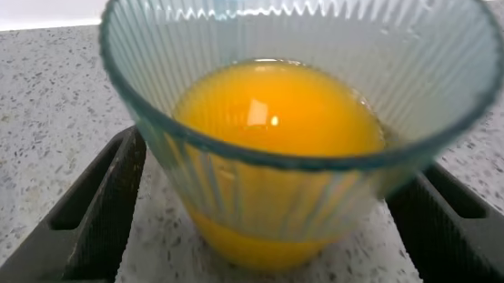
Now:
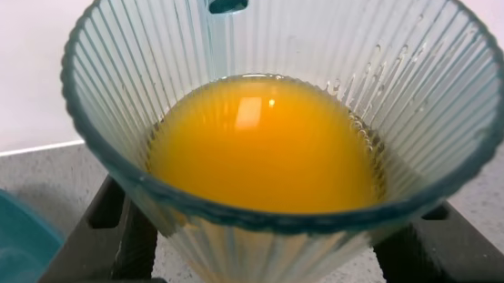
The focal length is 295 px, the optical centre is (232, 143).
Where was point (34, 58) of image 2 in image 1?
out of view
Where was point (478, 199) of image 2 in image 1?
out of view
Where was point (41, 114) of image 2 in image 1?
out of view
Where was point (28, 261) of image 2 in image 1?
out of view
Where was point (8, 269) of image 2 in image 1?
out of view
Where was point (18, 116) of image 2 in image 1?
out of view
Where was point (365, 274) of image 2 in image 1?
hidden
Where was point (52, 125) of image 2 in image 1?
out of view
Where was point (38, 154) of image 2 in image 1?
out of view
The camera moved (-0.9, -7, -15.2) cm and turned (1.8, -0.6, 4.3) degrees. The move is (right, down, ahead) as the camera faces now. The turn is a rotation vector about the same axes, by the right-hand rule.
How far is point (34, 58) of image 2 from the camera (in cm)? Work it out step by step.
In image 1: out of view, so can't triangulate
Depth by eye ~ 29.4 cm
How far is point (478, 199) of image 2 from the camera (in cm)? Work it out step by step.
In image 1: out of view, so can't triangulate
Depth by eye ~ 31.1 cm
